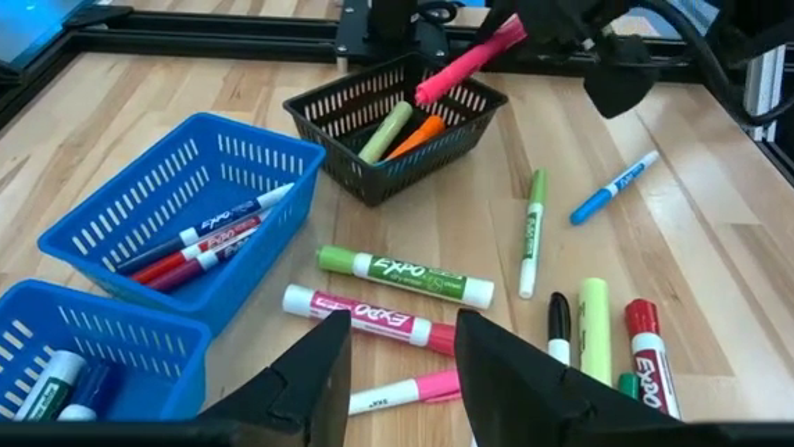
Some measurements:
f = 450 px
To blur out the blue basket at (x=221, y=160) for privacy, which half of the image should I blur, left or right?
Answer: left
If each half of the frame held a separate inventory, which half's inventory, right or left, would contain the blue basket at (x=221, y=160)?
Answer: left
